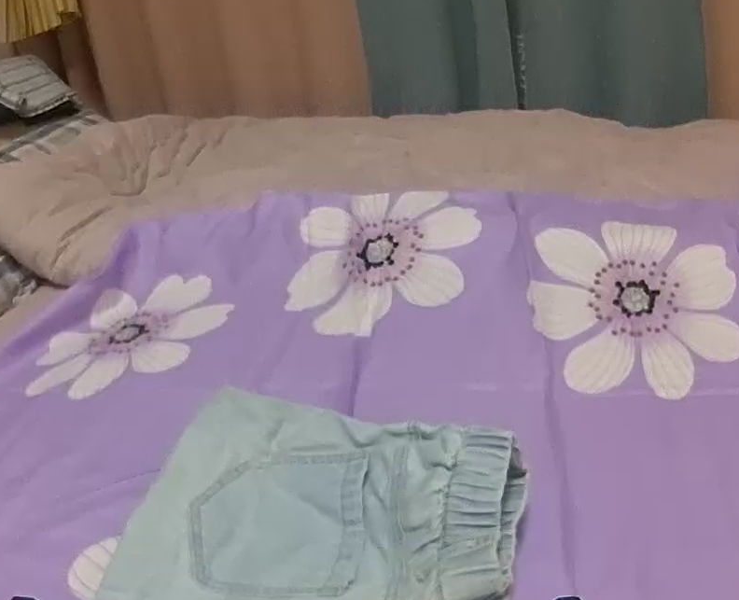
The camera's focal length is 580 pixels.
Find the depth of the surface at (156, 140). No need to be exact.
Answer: 45 inches
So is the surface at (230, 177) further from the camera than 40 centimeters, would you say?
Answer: Yes
